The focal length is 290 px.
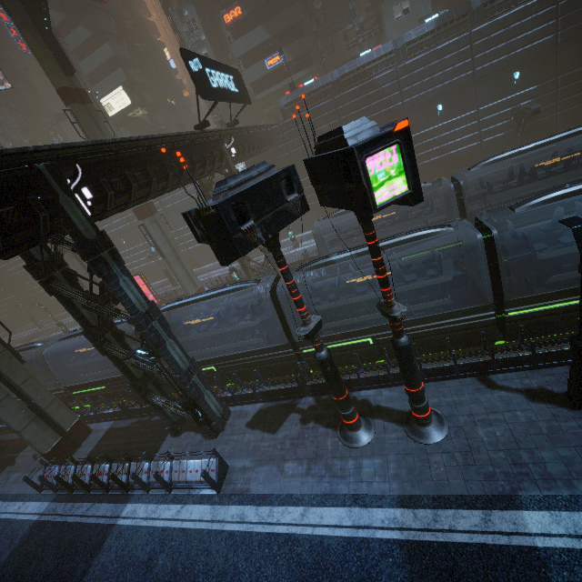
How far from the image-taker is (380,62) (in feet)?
88.7

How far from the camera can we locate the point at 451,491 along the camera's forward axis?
814cm

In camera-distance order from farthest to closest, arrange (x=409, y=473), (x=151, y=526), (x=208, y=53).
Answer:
1. (x=208, y=53)
2. (x=151, y=526)
3. (x=409, y=473)

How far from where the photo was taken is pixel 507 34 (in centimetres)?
2406

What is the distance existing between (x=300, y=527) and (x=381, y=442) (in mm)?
3663

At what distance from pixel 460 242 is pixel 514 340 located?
669cm

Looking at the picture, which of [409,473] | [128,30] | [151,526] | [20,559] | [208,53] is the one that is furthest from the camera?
[128,30]

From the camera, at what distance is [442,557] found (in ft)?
23.3

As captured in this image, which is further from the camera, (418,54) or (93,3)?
(93,3)

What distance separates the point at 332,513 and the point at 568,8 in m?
38.0

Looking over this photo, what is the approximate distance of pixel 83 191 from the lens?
31.6 feet

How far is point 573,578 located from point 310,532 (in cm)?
600

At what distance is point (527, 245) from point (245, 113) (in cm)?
4237

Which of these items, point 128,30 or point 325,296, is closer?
point 325,296

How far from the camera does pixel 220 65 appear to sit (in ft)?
53.0

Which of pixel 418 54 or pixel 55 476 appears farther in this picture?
pixel 418 54

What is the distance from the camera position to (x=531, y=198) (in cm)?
1002

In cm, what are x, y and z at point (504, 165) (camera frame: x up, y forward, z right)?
(1243, 2892, 2119)

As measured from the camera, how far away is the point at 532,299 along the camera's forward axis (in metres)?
10.4

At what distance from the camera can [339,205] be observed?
262 inches

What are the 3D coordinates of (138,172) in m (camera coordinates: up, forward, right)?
(4.84, 11.88, -6.22)

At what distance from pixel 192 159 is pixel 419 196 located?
13669 mm

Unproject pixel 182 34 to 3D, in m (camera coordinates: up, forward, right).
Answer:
(32.53, 36.84, -13.76)
